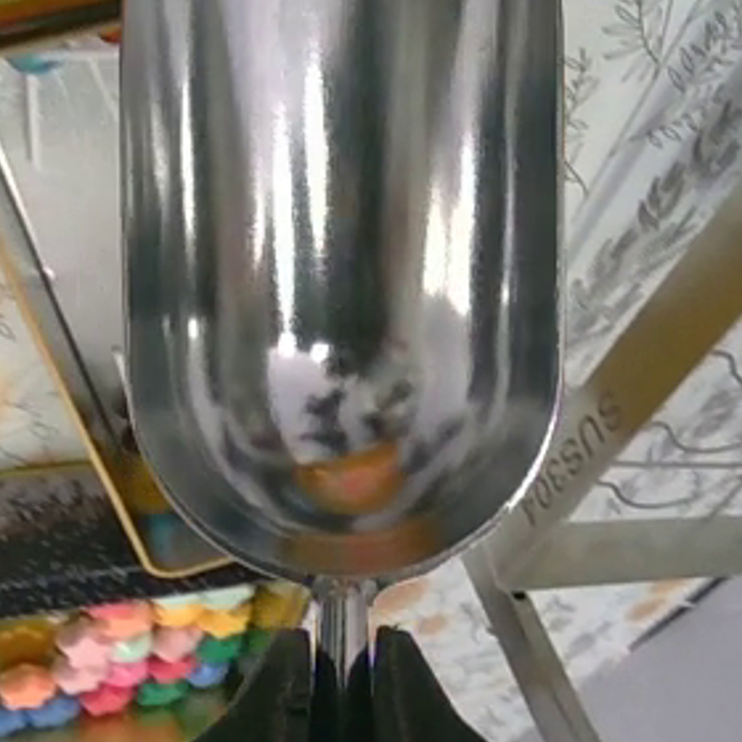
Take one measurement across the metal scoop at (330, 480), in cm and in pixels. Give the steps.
True span ~ 4.5 cm
Opposite edges: (160, 480), (526, 480)
Span in pixels = 526 - 160 = 366 px
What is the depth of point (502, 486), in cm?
12.6
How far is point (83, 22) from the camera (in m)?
0.17
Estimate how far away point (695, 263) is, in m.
0.29
